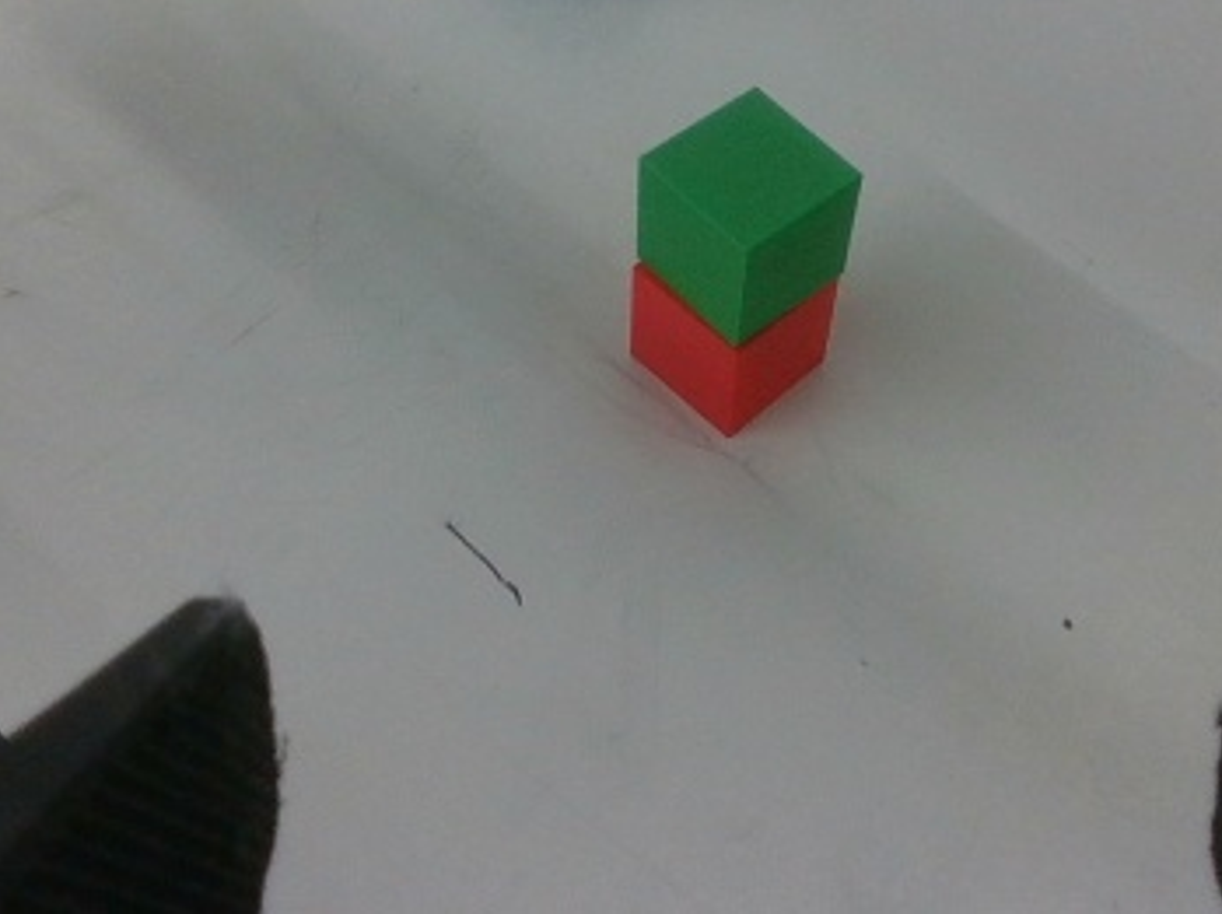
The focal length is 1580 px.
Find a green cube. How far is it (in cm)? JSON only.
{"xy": [751, 183], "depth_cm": 48.1}
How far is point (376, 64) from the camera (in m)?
0.646
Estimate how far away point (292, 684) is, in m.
0.493
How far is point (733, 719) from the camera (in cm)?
49.2
